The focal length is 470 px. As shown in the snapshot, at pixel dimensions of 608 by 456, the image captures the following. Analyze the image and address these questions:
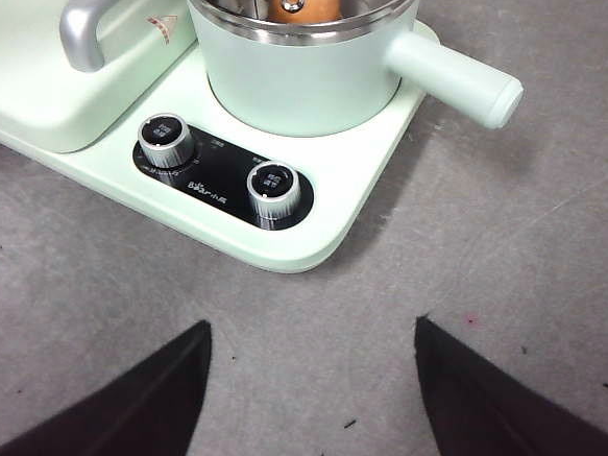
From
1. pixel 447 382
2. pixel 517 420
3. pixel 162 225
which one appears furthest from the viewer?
pixel 162 225

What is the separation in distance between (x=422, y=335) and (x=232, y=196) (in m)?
0.22

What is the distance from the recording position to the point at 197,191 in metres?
0.32

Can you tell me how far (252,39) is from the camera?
0.27 meters

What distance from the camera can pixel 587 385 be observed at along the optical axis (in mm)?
302

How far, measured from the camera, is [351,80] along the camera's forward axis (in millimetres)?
301

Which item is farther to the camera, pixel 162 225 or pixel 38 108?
pixel 162 225

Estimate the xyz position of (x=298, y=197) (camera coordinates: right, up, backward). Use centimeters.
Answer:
(-0.3, 2.0, -30.5)

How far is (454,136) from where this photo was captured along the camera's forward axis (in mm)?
410

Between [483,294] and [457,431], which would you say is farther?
[483,294]

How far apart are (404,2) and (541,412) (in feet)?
0.85

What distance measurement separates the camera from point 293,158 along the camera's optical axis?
33.0cm

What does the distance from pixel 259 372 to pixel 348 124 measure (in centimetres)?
18.2

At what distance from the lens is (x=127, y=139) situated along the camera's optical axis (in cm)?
33.9

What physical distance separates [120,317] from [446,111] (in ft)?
1.05

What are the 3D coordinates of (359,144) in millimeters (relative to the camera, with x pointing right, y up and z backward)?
(40, 60, -335)

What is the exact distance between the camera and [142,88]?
1.165 ft

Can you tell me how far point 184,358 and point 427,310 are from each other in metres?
0.26

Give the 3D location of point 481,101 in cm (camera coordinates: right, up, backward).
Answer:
(10.4, 7.4, -27.5)

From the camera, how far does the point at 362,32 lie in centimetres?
27.2

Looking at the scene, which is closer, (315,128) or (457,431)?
(457,431)

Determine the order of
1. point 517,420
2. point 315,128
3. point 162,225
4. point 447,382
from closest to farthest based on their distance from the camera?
point 517,420
point 447,382
point 315,128
point 162,225

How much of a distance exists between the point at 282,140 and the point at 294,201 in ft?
0.20
